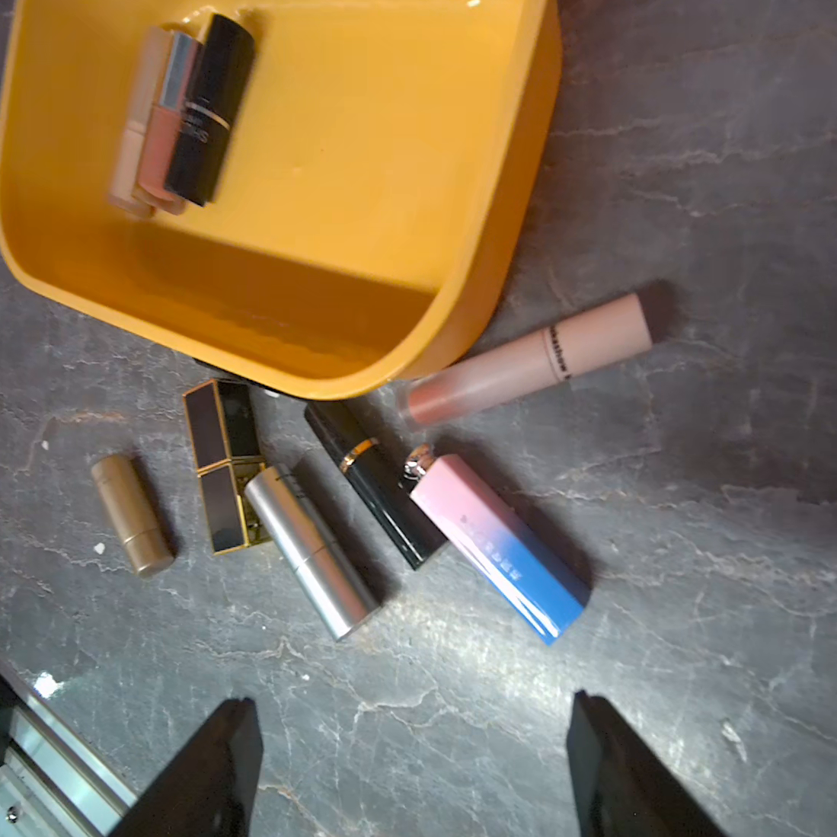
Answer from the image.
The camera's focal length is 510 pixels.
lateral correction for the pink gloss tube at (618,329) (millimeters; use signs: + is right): 66
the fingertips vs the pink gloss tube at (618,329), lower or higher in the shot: lower
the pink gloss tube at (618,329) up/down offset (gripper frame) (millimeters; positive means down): -44
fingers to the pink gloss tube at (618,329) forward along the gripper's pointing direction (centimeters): 9.9
